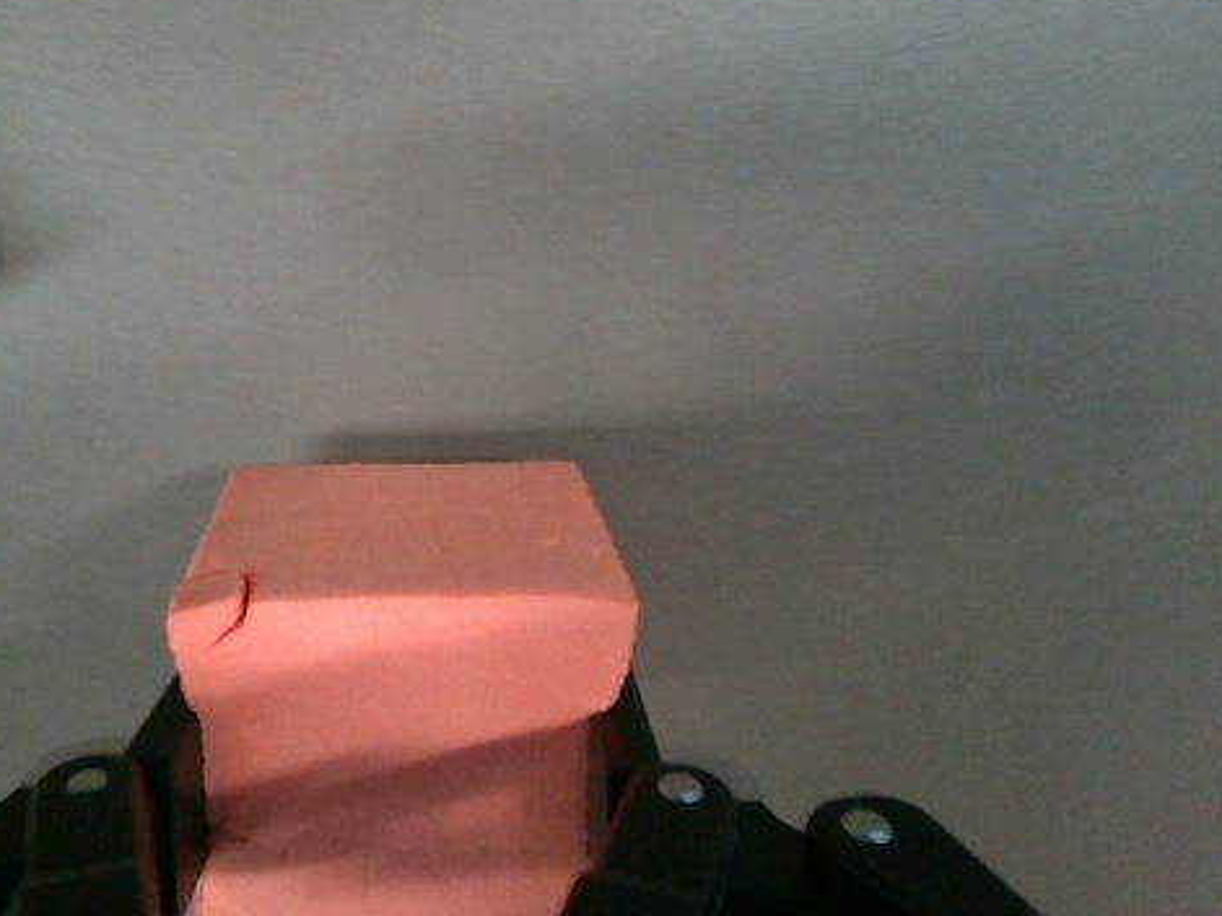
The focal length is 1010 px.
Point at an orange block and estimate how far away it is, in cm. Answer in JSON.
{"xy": [403, 634], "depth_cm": 13.0}
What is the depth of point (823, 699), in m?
0.226
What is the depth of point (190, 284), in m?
0.200
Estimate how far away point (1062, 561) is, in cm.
22.4
